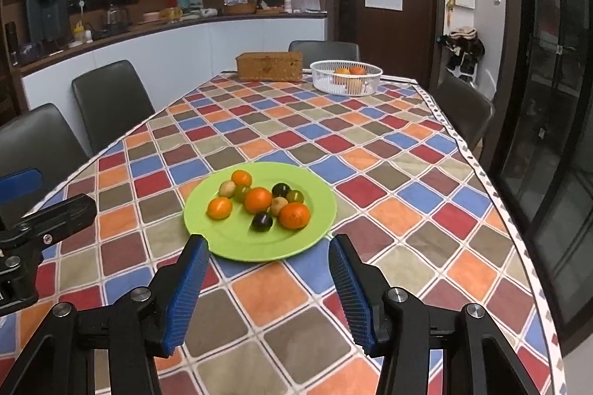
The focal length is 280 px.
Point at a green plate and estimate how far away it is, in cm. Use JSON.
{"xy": [230, 237], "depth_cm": 36.4}
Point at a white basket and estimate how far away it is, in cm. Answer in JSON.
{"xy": [352, 85], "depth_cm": 87.4}
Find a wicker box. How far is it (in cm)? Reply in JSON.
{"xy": [283, 66], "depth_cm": 102.5}
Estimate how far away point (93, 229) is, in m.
0.385
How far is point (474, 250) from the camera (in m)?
0.314
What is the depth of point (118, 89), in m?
1.113
